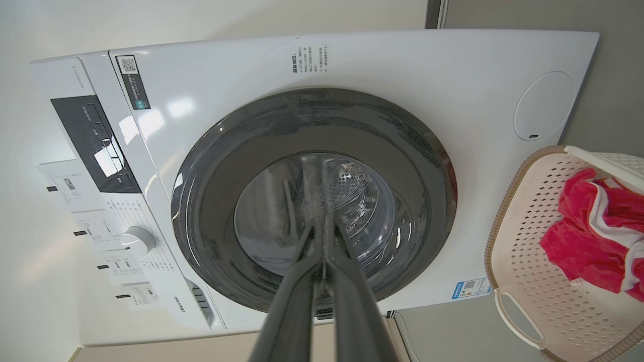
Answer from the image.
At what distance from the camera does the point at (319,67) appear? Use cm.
Around 28.9 cm
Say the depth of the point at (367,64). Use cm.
Around 29.0 cm
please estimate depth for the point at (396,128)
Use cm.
Around 29.7 cm
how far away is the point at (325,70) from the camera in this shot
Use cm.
Around 29.1 cm
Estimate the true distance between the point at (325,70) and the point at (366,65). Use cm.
Around 4.8 cm
